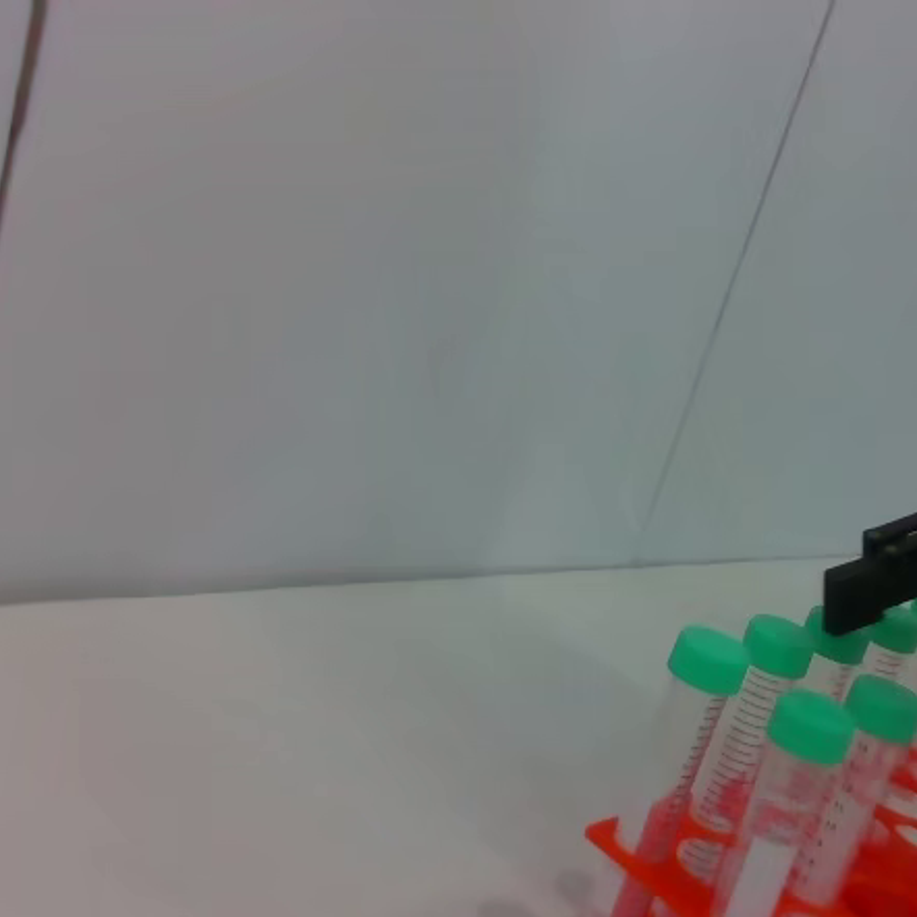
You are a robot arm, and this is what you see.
**Would you mind estimating how wide the cap @ 810,727 is?**
2.0 cm

